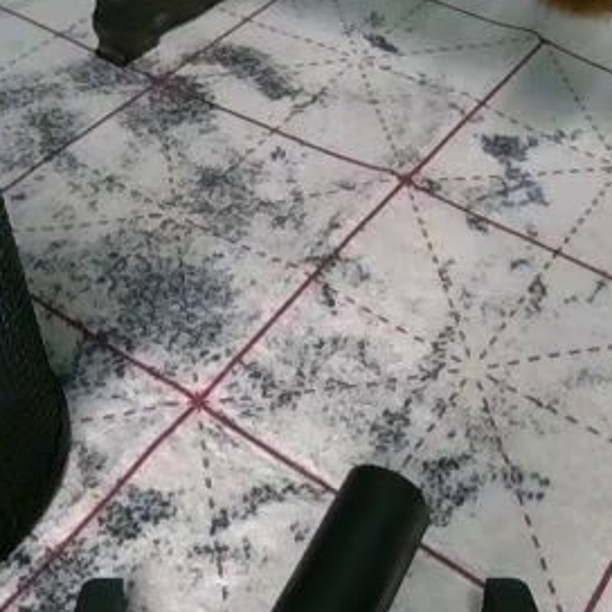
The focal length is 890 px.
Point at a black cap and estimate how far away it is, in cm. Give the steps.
Pixel: (336, 601)
Opposite edges: (307, 551), (391, 599)
Apparent size = sqrt((391 - 307)^2 + (599 - 551)^2) = 97 px
Physical size: about 1.9 cm
Depth = focal length * physical size / apparent size = 890 * 1.9 / 97 = 17.4 cm
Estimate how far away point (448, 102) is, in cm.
29.9
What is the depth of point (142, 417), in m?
0.217
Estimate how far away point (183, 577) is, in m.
0.190
